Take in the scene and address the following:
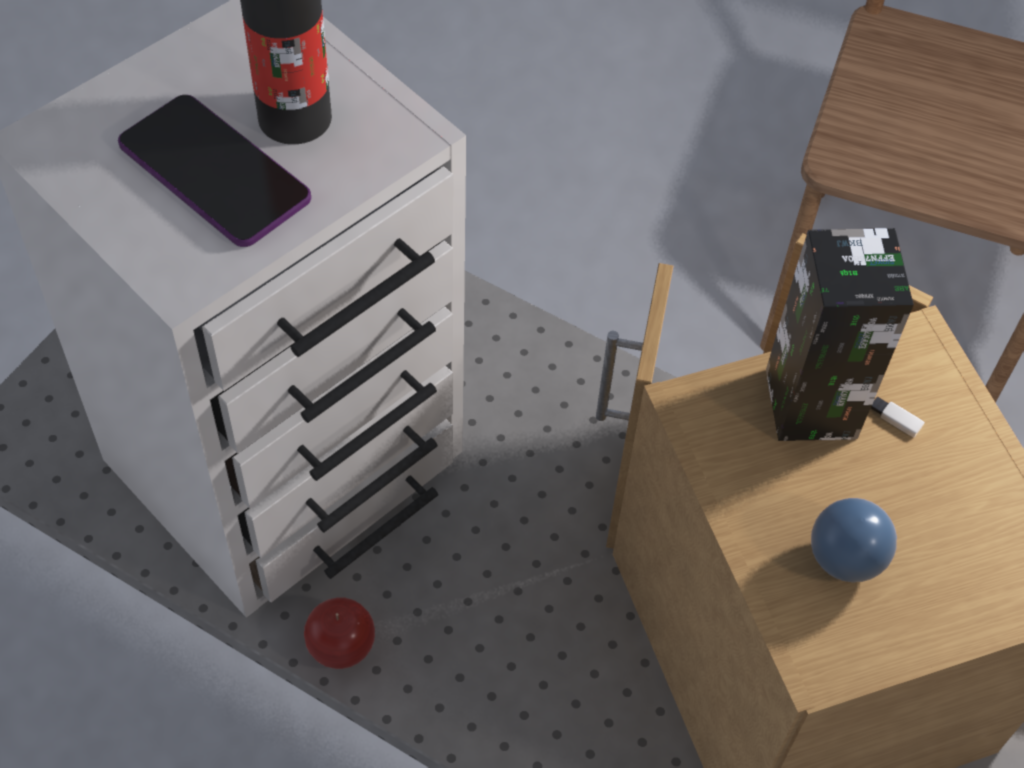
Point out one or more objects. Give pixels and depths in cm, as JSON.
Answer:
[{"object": "ball", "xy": [853, 540], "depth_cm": 118.6}, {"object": "box", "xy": [837, 333], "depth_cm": 117.7}]

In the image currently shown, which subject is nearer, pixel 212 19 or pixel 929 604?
pixel 929 604

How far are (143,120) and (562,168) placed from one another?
1741 mm

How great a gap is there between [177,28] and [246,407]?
2033 millimetres

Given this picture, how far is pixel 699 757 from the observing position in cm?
147.6

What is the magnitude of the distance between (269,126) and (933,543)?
2.086 ft

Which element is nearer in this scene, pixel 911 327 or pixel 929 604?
pixel 929 604

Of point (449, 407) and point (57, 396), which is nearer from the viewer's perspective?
point (449, 407)

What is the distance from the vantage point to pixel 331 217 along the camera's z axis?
1.20m

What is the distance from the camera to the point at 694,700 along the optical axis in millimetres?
1441

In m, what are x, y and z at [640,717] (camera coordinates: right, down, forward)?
(0.125, 0.325, 1.497)

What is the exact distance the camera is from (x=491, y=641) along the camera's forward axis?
153.7 centimetres

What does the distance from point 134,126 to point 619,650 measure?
2.284 ft

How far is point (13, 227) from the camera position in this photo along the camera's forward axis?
2.80m

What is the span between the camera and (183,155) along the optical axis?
1216 millimetres

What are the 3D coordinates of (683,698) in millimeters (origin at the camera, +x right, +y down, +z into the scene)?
(165, 302, 1476)

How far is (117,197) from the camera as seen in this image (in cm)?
120.0

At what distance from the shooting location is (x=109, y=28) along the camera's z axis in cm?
308.9
